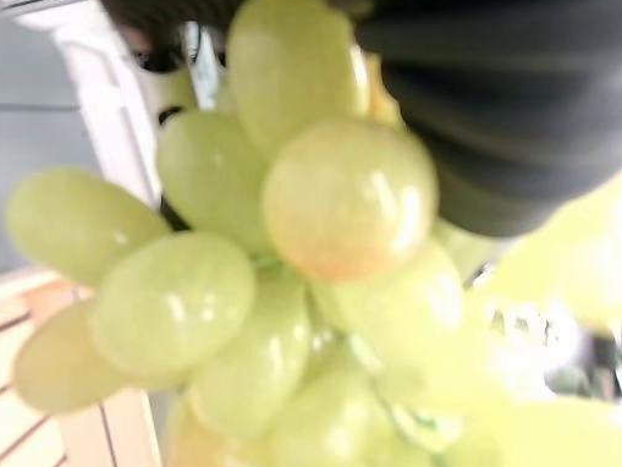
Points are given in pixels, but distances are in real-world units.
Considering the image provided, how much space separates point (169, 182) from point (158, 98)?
0.029 m

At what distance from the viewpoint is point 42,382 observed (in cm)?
6.9

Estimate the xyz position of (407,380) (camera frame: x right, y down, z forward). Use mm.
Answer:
(20, 31, 78)

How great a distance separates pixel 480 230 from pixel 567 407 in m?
0.041

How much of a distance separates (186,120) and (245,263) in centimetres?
3.1

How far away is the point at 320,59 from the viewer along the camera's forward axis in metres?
0.066

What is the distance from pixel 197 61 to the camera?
0.137 meters

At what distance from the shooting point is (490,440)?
0.076 meters

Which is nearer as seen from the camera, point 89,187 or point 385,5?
point 385,5

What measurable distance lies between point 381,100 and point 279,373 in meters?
0.055

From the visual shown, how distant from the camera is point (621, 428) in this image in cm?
7.1

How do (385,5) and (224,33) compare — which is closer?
(385,5)

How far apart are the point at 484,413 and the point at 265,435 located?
4.6 centimetres

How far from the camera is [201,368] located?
72 mm

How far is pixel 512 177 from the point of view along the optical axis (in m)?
0.061

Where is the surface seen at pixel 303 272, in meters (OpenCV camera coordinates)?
(-0.001, 0.007, 0.066)

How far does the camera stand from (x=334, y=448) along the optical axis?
2.91 inches

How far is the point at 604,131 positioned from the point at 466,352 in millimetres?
47

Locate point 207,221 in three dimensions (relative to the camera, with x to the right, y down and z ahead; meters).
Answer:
(-0.022, -0.002, 0.081)

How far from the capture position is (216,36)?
7.9cm
